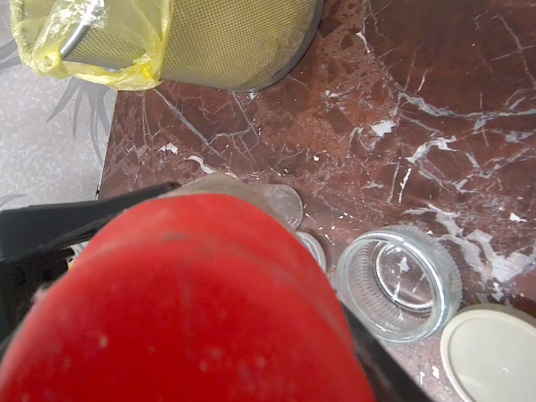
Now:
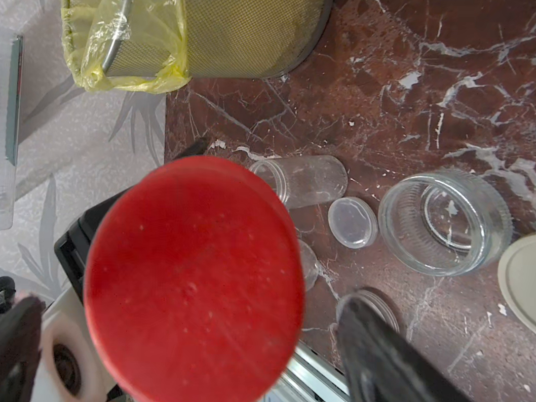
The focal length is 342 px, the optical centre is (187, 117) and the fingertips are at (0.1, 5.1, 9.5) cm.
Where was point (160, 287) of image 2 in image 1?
out of view
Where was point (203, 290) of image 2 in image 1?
out of view
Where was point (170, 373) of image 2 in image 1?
out of view
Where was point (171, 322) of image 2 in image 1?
out of view
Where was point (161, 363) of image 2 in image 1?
out of view
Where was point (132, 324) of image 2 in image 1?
out of view
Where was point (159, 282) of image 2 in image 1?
out of view
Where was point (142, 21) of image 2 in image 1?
[122, 10]
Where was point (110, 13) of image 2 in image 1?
out of view
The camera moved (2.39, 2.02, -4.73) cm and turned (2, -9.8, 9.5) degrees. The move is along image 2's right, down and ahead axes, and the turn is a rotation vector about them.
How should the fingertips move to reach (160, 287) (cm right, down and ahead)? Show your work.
In image 1: out of view, so can't triangulate
Depth ≈ 9.0 cm
Right of the camera ≈ -0.7 cm
Down from the camera ≈ 4.2 cm
From the fingertips = (right, down, depth) − fingertips = (-0.7, 4.2, 9.0) − (0.1, 5.1, 9.5) = (-0.8, -0.9, -0.5) cm
Between the fingers? maybe
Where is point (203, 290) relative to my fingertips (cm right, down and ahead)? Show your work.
In image 1: out of view, so can't triangulate
Depth ≈ 8.9 cm
Right of the camera ≈ 0.4 cm
Down from the camera ≈ 4.2 cm
From the fingertips = (right, down, depth) − fingertips = (0.4, 4.2, 8.9) − (0.1, 5.1, 9.5) = (0.3, -0.9, -0.6) cm
Between the fingers? maybe
